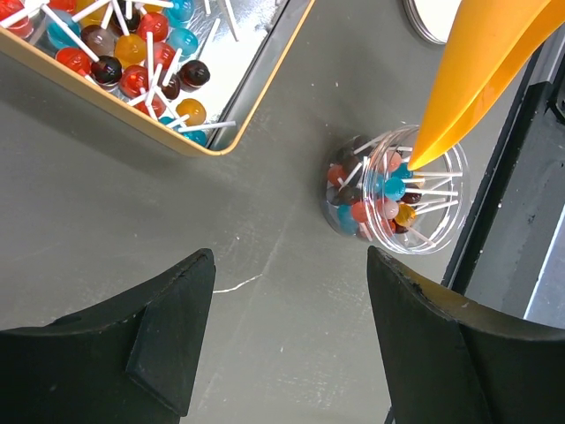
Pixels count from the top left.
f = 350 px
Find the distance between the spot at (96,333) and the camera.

62 mm

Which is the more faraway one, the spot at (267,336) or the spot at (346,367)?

The spot at (346,367)

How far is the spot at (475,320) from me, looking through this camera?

73 mm

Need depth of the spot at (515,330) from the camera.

61 mm

